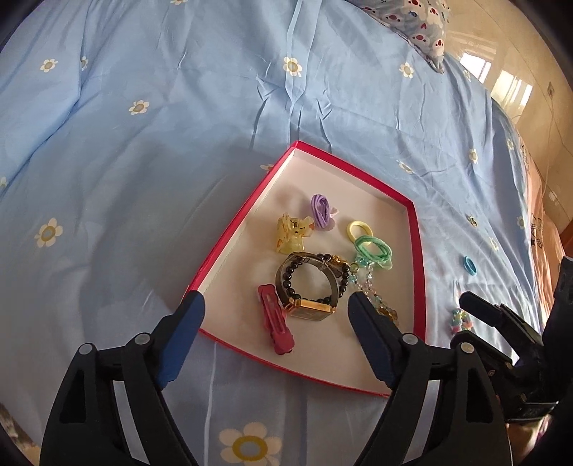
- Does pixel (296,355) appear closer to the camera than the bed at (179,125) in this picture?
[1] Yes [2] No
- [1] Yes
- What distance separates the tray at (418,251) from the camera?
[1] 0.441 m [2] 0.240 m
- [2] 0.240 m
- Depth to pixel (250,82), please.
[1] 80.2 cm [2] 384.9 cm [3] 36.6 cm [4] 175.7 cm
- [3] 36.6 cm
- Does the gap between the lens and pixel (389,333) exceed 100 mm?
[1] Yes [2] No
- [2] No
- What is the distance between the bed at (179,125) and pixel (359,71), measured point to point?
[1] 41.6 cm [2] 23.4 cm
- [1] 41.6 cm
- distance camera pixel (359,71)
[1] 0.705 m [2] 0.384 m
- [2] 0.384 m
